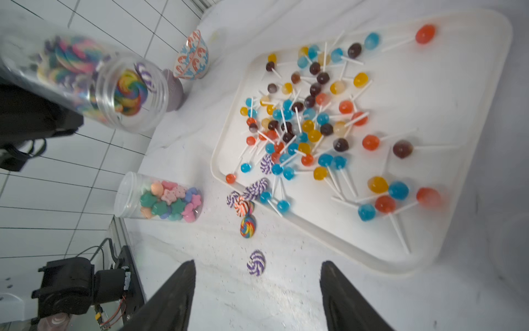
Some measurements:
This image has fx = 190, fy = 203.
Would pushing the jar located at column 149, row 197 toward the gripper mean moving it leftward in the camera's view? no
Would it be false to say the purple-and-white swirl disc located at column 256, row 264 is to the left of the jar from the camera's view? yes
